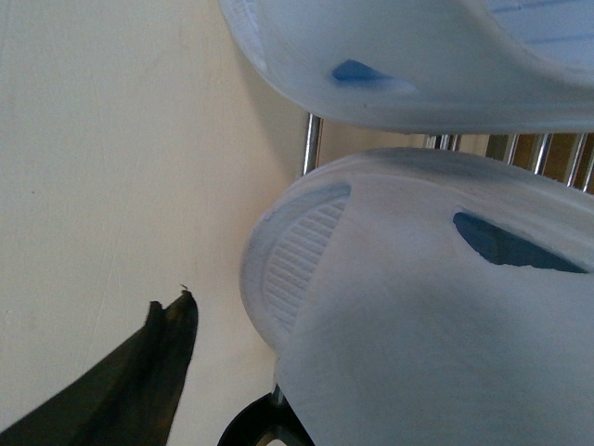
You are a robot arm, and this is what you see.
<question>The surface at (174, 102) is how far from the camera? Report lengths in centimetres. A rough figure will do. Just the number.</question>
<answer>17</answer>
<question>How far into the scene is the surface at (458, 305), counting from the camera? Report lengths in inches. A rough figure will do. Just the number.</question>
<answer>3</answer>
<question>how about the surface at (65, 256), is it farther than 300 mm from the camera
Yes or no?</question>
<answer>no</answer>
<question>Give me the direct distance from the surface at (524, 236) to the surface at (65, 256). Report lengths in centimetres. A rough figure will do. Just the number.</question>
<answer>16</answer>
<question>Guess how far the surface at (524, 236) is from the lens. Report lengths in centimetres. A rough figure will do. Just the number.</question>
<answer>9</answer>
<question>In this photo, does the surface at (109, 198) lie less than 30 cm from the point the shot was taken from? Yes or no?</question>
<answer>yes</answer>
